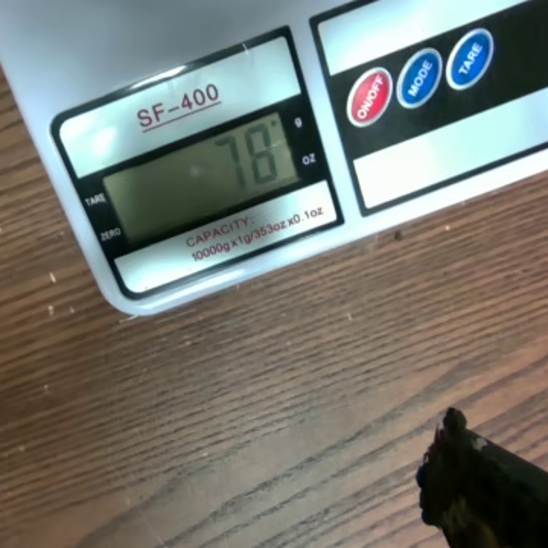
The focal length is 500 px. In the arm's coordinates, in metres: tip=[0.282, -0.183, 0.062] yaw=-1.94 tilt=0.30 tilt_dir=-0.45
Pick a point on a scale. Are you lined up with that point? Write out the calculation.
Scale: pixel (254, 128)
Where the gripper would land: (196, 343)
Error right in the image: about 0.015 m
Error up in the image: about 0.067 m
Image right, in the arm's axes = (cos(yaw), sin(yaw)) = (cos(-1.94), sin(-1.94)) = (-0.361, -0.933)
Image up, in the arm's axes = (-sin(yaw), cos(yaw)) = (0.933, -0.361)
Move = error right * image right + error up * image up = 0.015 * (-0.361, -0.933) + 0.067 * (0.933, -0.361) = (0.057, -0.038) m
Target = tip + move = (0.282, -0.183) + (0.057, -0.038) = (0.339, -0.221) m
Distance to move = sqrt(0.057^2 + (-0.038)^2) = 0.069 m
Lined up (within 0.02 m)? 0.069 >= 0.02, so no
